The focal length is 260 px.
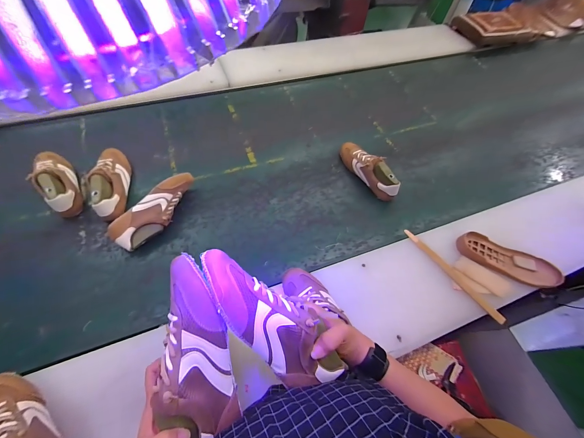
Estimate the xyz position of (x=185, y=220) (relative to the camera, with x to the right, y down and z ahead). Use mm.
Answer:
(-315, 5, 769)

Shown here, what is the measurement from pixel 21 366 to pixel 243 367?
47.4 cm

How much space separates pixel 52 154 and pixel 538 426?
61.58 inches

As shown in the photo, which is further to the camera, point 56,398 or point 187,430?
point 56,398

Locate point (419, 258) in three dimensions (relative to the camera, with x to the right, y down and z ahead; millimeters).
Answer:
(342, 106, 700)

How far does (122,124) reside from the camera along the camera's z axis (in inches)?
37.64

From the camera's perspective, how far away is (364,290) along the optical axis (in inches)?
26.72

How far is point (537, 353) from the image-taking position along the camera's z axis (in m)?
0.66

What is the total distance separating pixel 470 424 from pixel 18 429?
64.6 cm

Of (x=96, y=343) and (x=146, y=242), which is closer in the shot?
(x=96, y=343)

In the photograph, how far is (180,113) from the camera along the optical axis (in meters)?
1.01

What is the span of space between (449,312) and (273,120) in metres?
0.88

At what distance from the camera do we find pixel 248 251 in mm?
730

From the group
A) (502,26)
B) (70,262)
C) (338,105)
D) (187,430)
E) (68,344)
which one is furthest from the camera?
(502,26)

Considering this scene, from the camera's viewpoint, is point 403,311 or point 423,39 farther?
point 423,39

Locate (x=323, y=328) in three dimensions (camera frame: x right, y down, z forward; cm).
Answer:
(4.5, 15.7, 37.3)

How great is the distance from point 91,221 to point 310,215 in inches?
25.31

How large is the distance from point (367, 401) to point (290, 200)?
2.043 ft

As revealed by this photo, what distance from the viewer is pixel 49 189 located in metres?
0.70

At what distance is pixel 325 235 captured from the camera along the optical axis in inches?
30.89

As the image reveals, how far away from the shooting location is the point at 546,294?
933mm

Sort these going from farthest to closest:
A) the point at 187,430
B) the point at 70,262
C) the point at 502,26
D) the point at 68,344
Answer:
the point at 502,26
the point at 70,262
the point at 68,344
the point at 187,430

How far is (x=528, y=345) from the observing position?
699mm
